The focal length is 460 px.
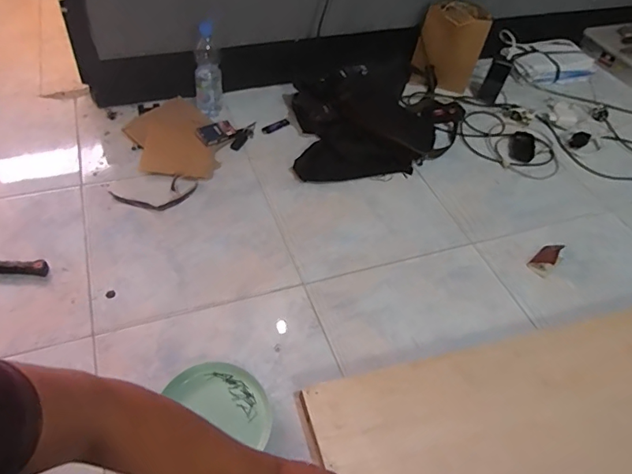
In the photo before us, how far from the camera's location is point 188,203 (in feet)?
3.294

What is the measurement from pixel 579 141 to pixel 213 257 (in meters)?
1.040

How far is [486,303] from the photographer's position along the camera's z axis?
0.930 meters

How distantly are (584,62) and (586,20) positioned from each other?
18.0 cm

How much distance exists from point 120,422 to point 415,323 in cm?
57.1

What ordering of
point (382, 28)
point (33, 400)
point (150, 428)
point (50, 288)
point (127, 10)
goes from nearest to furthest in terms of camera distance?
point (33, 400) → point (150, 428) → point (50, 288) → point (127, 10) → point (382, 28)

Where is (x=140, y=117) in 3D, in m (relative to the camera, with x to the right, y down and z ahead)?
(-0.460, -0.313, 1.162)

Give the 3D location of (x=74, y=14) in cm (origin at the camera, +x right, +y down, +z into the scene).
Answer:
(-57.5, -53.0, 104.5)

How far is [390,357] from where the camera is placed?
0.811 metres

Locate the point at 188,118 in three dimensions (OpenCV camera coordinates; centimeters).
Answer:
(-33.1, -30.8, 115.9)

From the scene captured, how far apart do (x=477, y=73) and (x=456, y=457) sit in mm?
1238

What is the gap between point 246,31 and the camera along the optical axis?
3.898 feet

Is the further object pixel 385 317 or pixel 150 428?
pixel 385 317

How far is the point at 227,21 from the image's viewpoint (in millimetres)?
1149

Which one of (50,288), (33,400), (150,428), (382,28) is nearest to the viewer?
(33,400)

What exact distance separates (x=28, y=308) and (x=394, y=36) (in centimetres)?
122.8

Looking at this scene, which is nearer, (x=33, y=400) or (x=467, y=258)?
(x=33, y=400)

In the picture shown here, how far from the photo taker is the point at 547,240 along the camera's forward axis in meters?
1.063

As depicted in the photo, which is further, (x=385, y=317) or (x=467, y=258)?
(x=467, y=258)

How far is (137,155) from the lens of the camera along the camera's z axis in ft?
3.560

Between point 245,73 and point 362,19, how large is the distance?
0.363m

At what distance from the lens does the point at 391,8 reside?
130.2cm

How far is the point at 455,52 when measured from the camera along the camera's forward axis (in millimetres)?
1323
